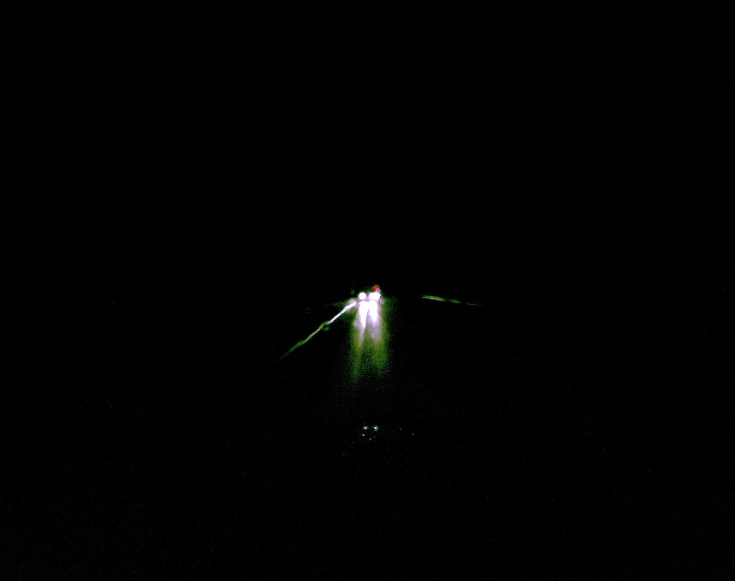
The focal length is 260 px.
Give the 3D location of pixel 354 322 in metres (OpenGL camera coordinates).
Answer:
(-0.78, -1.57, -13.76)

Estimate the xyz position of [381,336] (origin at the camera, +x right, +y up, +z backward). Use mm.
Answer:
(453, -1588, -9458)

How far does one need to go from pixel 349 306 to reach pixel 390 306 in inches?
192

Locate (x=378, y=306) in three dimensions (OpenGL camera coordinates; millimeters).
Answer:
(988, -1282, -25434)

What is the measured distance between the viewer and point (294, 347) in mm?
7417

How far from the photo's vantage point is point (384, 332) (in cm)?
1020

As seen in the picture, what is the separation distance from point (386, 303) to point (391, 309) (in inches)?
302

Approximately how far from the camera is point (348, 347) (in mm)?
7784

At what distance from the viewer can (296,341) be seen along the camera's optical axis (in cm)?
801

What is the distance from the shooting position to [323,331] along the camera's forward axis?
11507 millimetres

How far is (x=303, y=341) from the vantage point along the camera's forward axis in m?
8.42

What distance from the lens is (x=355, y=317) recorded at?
16382 mm

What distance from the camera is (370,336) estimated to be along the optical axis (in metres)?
9.63

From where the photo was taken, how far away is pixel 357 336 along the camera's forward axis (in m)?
9.50
